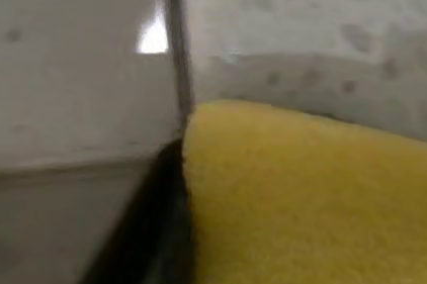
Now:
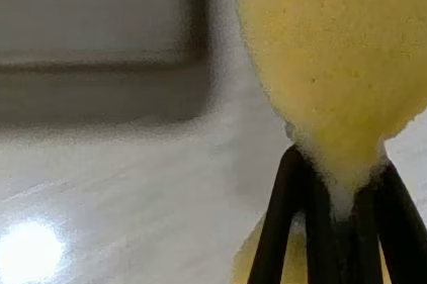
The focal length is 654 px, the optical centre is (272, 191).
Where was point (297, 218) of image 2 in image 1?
on the gripper
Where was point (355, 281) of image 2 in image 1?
on the gripper
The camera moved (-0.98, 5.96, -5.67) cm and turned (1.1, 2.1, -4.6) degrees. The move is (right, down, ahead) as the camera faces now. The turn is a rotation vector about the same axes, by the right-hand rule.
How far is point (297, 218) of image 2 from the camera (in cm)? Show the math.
In image 1: it moves with the camera, so can't triangulate
Estimated depth ≈ 11.4 cm
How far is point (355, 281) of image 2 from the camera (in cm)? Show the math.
In image 1: it moves with the camera, so can't triangulate
Estimated depth ≈ 10.1 cm
